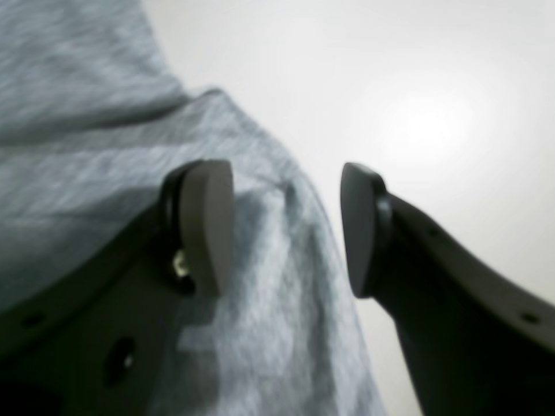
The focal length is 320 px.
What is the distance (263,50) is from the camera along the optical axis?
0.512ft

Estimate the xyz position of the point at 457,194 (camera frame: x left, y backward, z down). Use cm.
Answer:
(-9.7, -16.8, -0.7)

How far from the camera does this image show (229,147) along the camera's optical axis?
0.515ft

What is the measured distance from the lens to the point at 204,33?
0.15 m

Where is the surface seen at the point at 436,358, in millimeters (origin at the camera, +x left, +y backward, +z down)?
(-34, -67, 33)

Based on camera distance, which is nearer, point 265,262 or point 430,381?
point 430,381

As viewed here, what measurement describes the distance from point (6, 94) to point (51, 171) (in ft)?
0.13

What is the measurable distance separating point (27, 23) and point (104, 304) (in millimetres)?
152

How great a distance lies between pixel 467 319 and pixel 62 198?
0.17 m

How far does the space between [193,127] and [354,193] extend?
0.09 metres

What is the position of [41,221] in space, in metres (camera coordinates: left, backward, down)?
(0.110, -0.150, 0.006)

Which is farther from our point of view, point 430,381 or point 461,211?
point 461,211

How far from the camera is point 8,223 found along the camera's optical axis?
0.15 m

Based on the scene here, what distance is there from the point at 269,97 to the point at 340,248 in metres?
0.08

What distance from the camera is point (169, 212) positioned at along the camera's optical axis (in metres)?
0.08

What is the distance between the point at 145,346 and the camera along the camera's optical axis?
0.08 metres

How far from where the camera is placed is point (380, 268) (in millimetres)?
86

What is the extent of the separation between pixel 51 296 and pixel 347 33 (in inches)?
6.45

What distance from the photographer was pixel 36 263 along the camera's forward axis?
15.1 cm

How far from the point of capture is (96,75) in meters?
0.15
